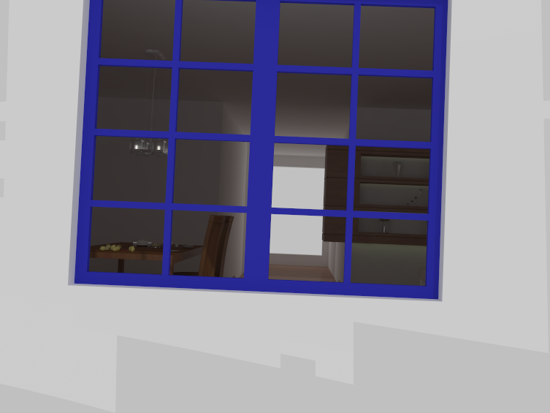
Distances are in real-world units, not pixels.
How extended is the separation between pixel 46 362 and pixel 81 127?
1086 millimetres

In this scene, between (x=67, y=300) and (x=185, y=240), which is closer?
(x=67, y=300)

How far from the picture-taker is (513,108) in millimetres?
2914

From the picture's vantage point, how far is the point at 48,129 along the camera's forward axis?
3.00 meters

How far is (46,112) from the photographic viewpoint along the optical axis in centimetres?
300

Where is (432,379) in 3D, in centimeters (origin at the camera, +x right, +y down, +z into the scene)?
(71, 77, 291)

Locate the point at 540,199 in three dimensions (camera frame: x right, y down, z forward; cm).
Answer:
(120, -3, 290)

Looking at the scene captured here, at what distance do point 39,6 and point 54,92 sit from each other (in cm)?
41

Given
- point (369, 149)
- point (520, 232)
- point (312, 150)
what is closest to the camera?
point (520, 232)

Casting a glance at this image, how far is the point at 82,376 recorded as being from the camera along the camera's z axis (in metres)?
2.97

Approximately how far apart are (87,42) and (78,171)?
2.02 feet

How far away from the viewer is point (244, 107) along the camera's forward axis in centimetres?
852

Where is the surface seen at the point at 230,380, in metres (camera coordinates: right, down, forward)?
(-0.20, 0.78, 2.94)

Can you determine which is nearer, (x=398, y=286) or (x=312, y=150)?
(x=398, y=286)

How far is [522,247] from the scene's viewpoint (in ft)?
9.51

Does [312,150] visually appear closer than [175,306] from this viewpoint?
No

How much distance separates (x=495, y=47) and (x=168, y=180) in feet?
5.35

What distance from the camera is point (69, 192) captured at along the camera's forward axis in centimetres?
299

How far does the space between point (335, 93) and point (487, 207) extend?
4.59 meters

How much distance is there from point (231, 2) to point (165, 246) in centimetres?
206

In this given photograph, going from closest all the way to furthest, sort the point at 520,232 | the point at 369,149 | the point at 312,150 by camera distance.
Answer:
the point at 520,232 → the point at 369,149 → the point at 312,150

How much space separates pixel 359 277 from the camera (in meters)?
8.09

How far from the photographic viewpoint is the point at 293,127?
33.5 ft
